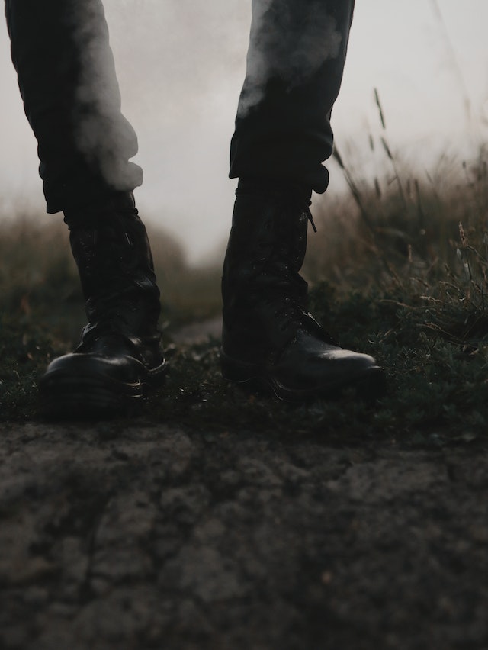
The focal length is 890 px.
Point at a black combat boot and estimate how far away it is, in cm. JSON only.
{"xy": [109, 316], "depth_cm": 112.5}
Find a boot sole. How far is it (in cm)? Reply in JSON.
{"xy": [327, 390], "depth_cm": 103.1}
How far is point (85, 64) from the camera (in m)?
1.082
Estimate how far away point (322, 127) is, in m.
1.075
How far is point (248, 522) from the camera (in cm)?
84.7
